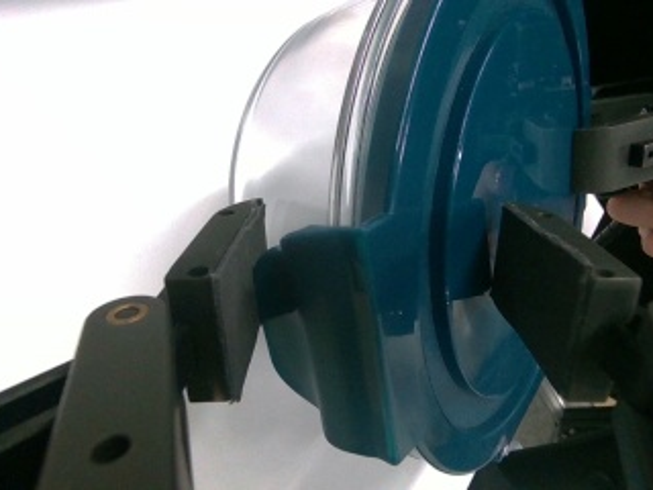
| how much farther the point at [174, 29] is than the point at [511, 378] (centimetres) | 4.5 |
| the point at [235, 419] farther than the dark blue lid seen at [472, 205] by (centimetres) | 5.2 |
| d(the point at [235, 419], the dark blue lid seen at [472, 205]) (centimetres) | 10.9 |
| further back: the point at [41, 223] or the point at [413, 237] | point at [41, 223] |
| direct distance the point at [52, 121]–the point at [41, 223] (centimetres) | 3.7 |
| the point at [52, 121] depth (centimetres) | 15.3 |
